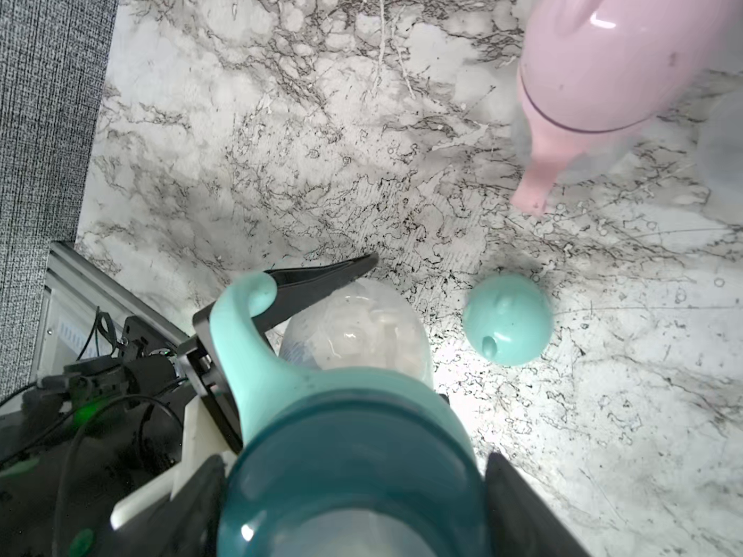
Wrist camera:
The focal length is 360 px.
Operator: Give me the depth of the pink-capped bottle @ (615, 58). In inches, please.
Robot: I'd say 4.8 in.
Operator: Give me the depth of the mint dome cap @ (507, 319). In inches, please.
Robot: I'd say 10.2 in.
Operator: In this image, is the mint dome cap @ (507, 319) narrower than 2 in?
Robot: No.
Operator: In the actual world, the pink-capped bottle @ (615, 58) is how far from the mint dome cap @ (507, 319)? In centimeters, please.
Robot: I get 17.0 cm.
